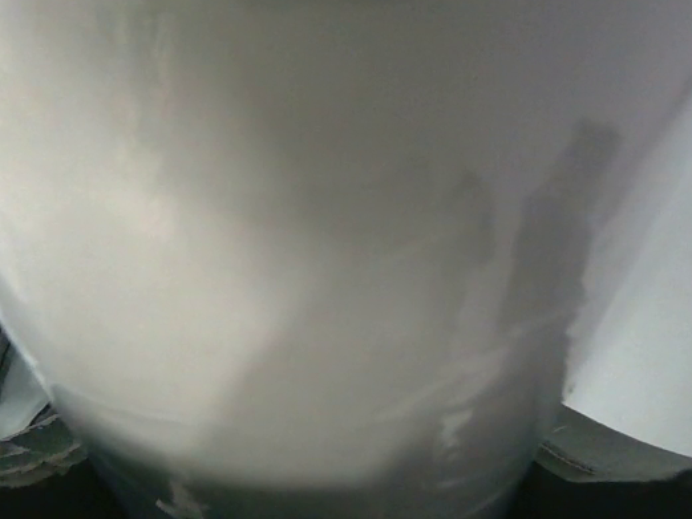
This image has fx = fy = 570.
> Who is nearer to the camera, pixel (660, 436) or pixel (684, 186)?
Pixel (660, 436)
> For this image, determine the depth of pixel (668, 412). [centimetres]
34.2 cm
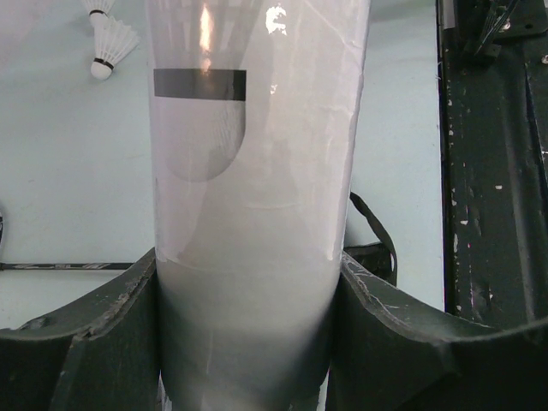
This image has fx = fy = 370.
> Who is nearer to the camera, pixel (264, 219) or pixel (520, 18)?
Pixel (264, 219)
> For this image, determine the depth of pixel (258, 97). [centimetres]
7.5 cm
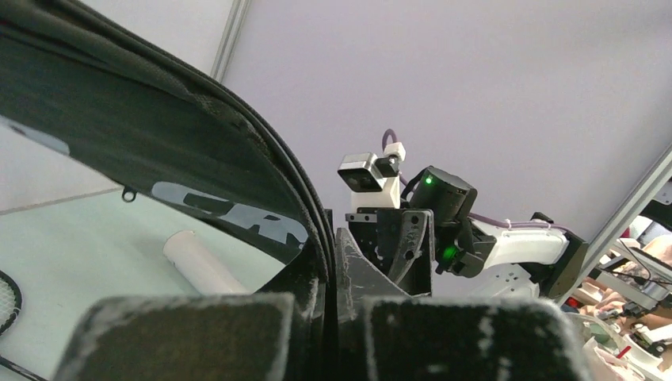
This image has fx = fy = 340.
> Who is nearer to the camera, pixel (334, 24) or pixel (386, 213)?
Pixel (386, 213)
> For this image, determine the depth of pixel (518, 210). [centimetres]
79.7 cm
